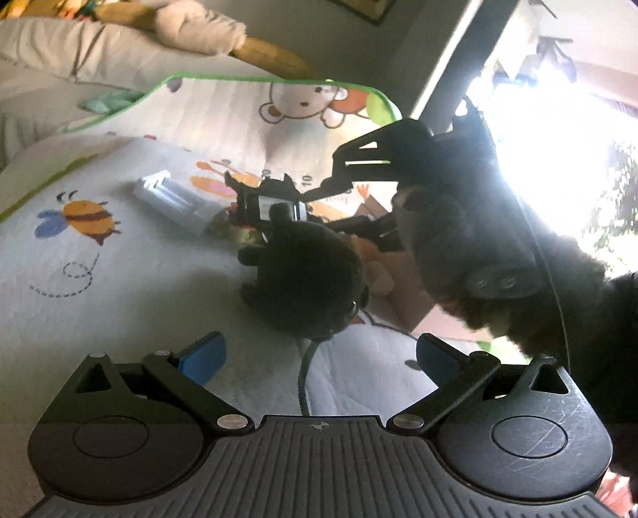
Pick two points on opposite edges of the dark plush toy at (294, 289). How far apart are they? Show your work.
Physical size ≈ 7.2 cm
Edges: (270, 323), (335, 233)
Apparent size = sqrt((335 - 270)^2 + (323 - 233)^2) = 111 px
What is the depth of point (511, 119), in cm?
242.5
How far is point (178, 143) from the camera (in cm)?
62.6
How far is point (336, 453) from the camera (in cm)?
5.1
